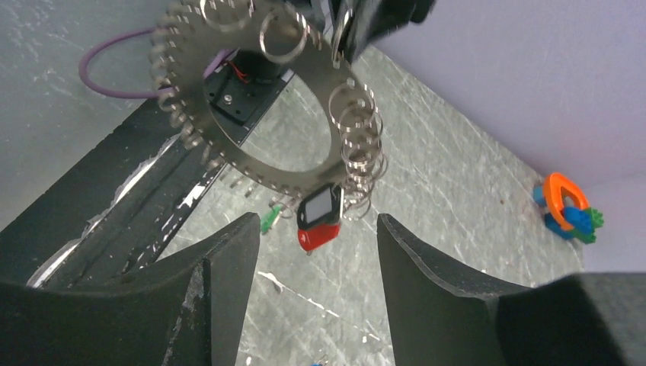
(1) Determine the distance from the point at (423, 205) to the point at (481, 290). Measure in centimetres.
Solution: That's roughly 49.7 centimetres.
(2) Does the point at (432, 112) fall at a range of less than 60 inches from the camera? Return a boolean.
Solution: True
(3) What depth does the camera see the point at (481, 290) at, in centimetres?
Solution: Somewhere near 6.6 centimetres.
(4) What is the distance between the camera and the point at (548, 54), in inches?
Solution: Depth: 23.7 inches.
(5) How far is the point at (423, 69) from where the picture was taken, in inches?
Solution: Approximately 28.1 inches.
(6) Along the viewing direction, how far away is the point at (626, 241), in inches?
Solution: Estimated at 25.7 inches.
